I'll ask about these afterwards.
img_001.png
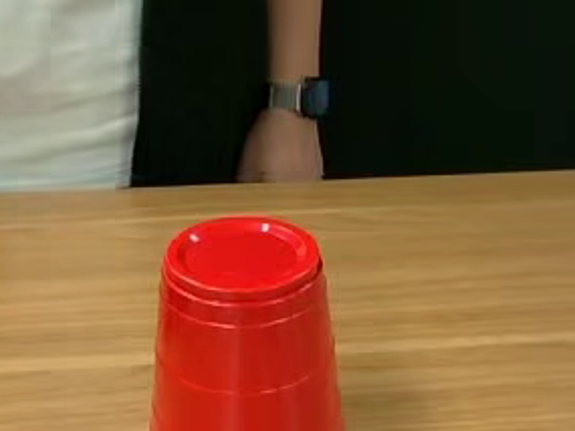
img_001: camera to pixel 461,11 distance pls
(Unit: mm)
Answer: 854 millimeters
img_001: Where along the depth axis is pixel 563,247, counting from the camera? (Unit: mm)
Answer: 555 millimeters
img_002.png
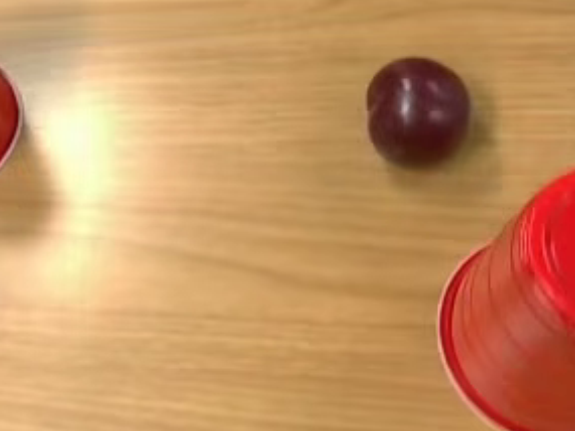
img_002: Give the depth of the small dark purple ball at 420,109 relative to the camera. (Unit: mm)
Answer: 366 millimeters
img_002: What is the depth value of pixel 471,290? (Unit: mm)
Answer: 328 millimeters
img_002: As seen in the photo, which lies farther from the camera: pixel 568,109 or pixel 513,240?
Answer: pixel 568,109
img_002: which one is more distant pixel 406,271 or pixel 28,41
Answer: pixel 28,41
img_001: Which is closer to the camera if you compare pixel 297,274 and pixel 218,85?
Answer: pixel 297,274
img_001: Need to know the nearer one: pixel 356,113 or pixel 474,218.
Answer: pixel 474,218
